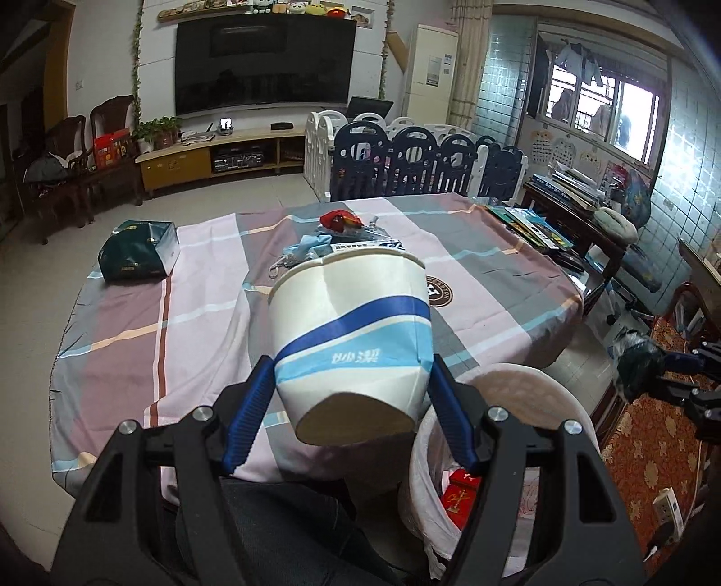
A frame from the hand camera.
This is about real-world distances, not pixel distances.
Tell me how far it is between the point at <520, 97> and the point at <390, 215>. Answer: 2622 mm
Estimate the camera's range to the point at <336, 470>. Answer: 260 mm
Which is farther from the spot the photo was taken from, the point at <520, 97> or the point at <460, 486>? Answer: the point at <520, 97>
